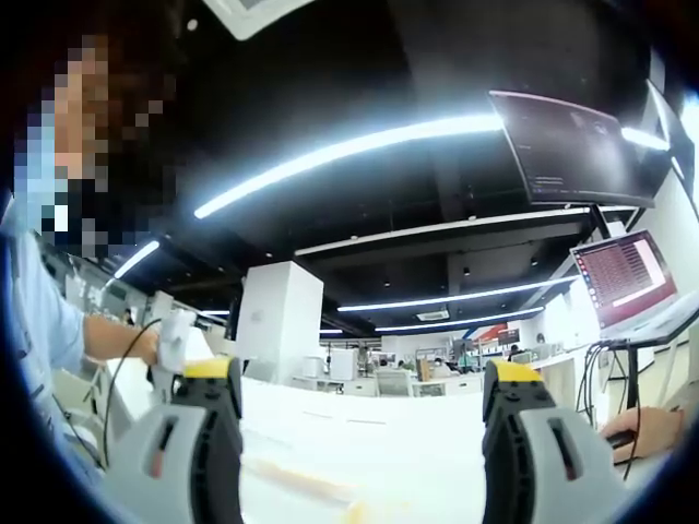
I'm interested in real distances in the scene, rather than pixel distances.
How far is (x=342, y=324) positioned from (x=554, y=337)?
5597 millimetres

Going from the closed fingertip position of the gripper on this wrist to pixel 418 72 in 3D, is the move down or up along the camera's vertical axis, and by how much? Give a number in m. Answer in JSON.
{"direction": "up", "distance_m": 1.749}

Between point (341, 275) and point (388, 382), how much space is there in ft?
8.842

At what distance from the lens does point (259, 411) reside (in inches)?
22.41

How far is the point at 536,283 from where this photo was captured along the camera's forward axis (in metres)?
4.387

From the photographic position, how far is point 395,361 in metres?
5.059

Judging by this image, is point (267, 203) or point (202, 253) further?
point (202, 253)

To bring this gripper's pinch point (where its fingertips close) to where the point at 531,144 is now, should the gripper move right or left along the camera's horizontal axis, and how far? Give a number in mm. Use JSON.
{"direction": "right", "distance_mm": 393}

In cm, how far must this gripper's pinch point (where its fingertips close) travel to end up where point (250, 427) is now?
49.9

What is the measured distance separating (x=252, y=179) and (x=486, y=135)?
2.596 m

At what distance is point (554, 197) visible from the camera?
0.360 m

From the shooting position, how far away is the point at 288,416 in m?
0.569

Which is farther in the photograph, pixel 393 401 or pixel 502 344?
pixel 502 344

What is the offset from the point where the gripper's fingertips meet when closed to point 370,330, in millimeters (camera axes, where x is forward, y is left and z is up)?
(5152, -172, -1492)

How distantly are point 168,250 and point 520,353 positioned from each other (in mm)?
7676

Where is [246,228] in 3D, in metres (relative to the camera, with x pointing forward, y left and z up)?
(3.355, 1.889, 0.583)

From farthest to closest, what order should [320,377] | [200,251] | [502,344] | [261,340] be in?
[502,344] → [200,251] → [261,340] → [320,377]

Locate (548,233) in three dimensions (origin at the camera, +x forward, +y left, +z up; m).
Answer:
(2.914, -3.125, 0.533)

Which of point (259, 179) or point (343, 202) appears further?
point (343, 202)

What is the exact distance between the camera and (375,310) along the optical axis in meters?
5.598

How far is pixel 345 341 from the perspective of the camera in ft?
17.350

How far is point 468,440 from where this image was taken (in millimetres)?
334

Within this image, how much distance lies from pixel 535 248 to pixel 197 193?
231.80 inches

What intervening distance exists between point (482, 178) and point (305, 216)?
8.147 feet

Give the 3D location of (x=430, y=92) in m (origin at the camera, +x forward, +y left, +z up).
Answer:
(1.617, -0.626, 1.596)

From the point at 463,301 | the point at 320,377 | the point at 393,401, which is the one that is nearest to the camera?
the point at 393,401

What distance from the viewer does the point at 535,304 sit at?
5154 millimetres
